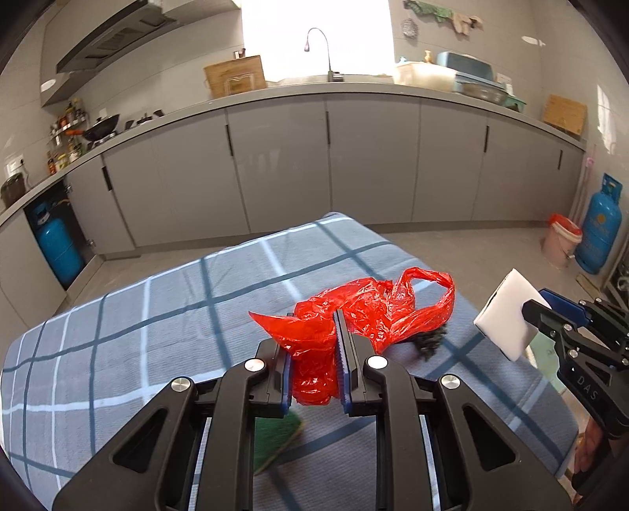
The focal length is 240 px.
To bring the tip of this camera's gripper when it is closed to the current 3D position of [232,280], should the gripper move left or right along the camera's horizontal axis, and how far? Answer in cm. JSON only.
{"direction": "left", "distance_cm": 11.1}

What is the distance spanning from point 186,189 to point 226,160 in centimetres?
27.0

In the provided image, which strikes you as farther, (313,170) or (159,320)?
(313,170)

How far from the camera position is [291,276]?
33.0 cm

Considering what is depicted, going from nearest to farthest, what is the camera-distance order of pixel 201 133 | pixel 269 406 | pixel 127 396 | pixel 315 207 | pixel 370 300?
1. pixel 269 406
2. pixel 370 300
3. pixel 127 396
4. pixel 201 133
5. pixel 315 207

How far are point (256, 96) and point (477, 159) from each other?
1.112 metres

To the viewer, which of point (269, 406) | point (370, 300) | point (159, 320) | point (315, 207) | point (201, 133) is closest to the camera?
point (269, 406)

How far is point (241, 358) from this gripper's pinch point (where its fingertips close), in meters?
0.143

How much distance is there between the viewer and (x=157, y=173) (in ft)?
3.290

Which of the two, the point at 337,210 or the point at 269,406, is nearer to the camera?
the point at 269,406

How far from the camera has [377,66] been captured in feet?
3.731

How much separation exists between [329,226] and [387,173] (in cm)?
78.1

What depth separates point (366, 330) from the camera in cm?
11.9

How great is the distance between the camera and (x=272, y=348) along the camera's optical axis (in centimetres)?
8.9

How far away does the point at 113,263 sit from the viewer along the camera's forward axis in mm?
1304

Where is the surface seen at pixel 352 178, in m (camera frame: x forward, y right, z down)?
(1.072, 0.188, -0.369)

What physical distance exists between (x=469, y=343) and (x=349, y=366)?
8.68 inches

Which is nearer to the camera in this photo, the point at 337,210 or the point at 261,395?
the point at 261,395

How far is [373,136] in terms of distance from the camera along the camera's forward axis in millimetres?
945

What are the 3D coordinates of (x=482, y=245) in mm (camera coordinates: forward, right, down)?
(1131, 972, -69)

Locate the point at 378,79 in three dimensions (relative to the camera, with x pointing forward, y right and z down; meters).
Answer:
(1.183, 0.419, -1.126)

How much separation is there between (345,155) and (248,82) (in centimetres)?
75.4

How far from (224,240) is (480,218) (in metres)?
1.501

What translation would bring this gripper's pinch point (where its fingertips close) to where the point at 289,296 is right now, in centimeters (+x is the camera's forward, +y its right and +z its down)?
(16.9, -2.8, 1.3)

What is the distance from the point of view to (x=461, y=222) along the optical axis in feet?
3.971

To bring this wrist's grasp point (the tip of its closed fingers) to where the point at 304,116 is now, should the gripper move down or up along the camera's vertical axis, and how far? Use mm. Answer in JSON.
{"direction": "up", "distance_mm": 625}

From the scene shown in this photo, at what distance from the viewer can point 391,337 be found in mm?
120
